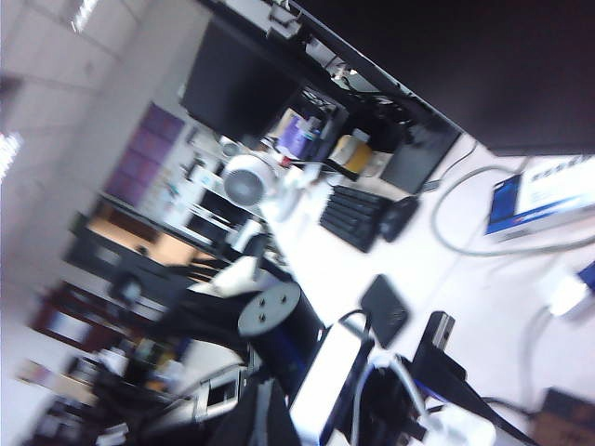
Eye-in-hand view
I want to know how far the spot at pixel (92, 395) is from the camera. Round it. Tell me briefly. Somewhere near 3.2 meters.
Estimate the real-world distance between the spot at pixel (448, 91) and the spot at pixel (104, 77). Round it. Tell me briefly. It comes to 6.0 meters.
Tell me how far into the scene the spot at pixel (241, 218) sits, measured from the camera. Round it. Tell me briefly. Roughly 4.3 meters.
